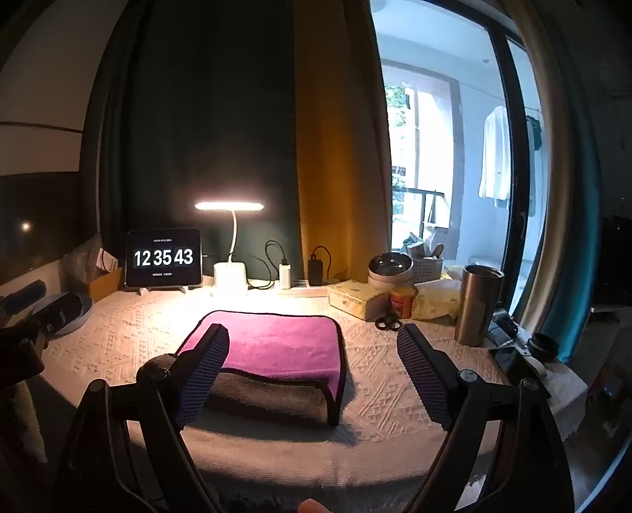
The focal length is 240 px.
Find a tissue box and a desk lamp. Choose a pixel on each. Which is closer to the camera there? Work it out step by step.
Tissue box: at (360, 300), depth ≈ 52.0 cm
Desk lamp: at (229, 273), depth ≈ 64.6 cm
Compare the depths: 52.0 < 64.6
Answer: tissue box
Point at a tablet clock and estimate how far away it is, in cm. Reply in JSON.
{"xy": [158, 257], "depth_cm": 61.1}
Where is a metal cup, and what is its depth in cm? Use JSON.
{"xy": [481, 282], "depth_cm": 36.0}
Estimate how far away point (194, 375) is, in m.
0.074
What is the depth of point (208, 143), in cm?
60.4
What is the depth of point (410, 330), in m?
0.102
